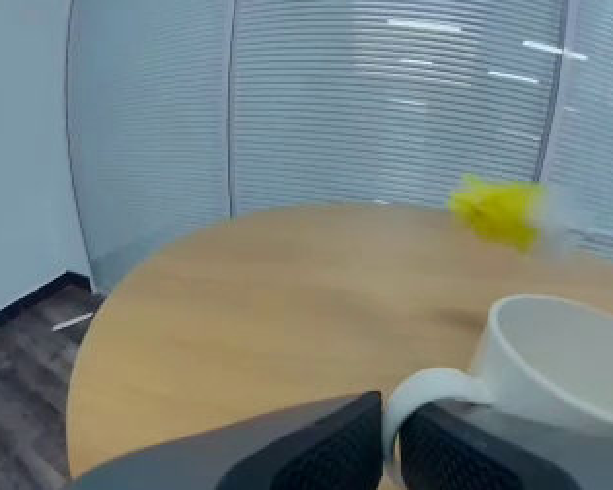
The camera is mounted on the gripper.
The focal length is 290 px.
Distance, the spot at pixel 530,279 to the spot at pixel 265,168?
A: 87.8 cm B: 59.0 cm
Answer:
A: 87.8 cm
Distance, the spot at pixel 376,333 to the spot at pixel 176,397?
A: 6.8 cm B: 19.2 cm C: 11.4 cm D: 4.0 cm
Answer:
B: 19.2 cm
Distance, the spot at pixel 576,67 to the spot at pixel 503,100?
A: 37.6 cm B: 54.0 cm C: 26.2 cm
Answer:
C: 26.2 cm
What's the range from the camera to the spot at pixel 576,67?
A: 85.4 cm B: 54.6 cm
Answer:
B: 54.6 cm
Is the spot at pixel 376,333 less than 10 cm away from where the picture was taken?
A: Yes B: No
Answer:
B: No
